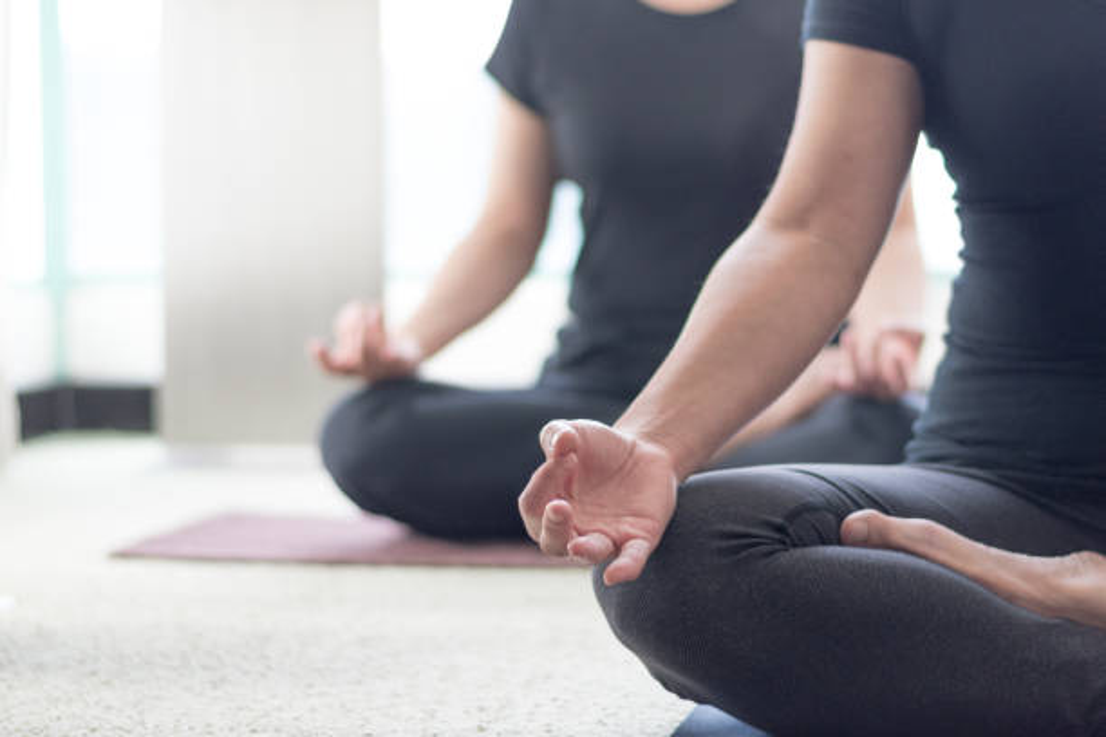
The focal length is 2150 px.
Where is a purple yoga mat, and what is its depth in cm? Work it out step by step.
Position in the image: (329, 542)
Endpoints: (112, 553), (575, 564)
Size in the image = √((575 − 112)² + (564 − 553)²) = 463 px
Real size ≈ 52.3 cm
Depth = focal length × real size / size in the image = 2150 × 52.3 / 463 = 242.9 cm
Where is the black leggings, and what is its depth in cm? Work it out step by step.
Position in the image: (501, 450)
Endpoints: (322, 456), (908, 429)
Size in the image = √((908 − 322)² + (456 − 429)²) = 587 px
Real size ≈ 64.3 cm
Depth = focal length × real size / size in the image = 2150 × 64.3 / 587 = 235.5 cm
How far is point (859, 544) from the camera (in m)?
1.386
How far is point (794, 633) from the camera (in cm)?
133.2
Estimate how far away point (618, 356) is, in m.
2.361
